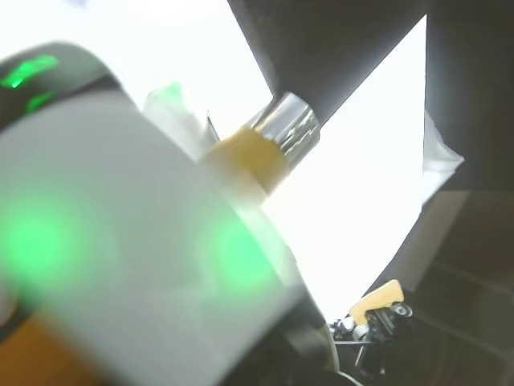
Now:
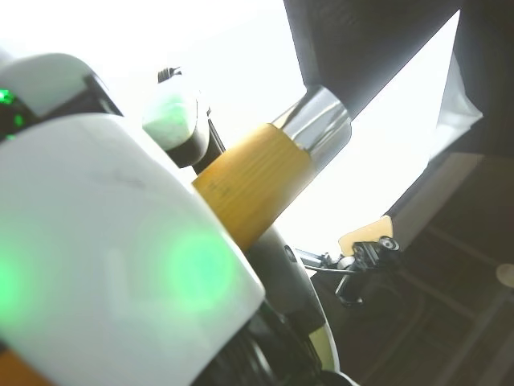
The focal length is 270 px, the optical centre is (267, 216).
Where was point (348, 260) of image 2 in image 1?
[362, 328]
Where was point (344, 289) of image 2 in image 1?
[364, 360]
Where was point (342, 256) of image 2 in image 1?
[355, 323]
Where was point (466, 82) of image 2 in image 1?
[441, 133]
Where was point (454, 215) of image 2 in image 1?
[457, 246]
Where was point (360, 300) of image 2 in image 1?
[382, 371]
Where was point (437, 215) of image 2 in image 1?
[440, 248]
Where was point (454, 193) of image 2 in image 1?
[452, 224]
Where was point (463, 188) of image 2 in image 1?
[460, 219]
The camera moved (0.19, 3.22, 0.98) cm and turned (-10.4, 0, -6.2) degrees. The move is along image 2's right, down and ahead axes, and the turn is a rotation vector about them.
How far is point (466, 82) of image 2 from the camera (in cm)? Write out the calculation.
In image 1: (441, 133)
Lens distortion: too large to triangulate
Depth by eye ~ 53.3 cm
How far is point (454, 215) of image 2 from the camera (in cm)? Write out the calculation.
In image 1: (457, 246)
Lens distortion: too large to triangulate
Depth by eye ~ 206.9 cm
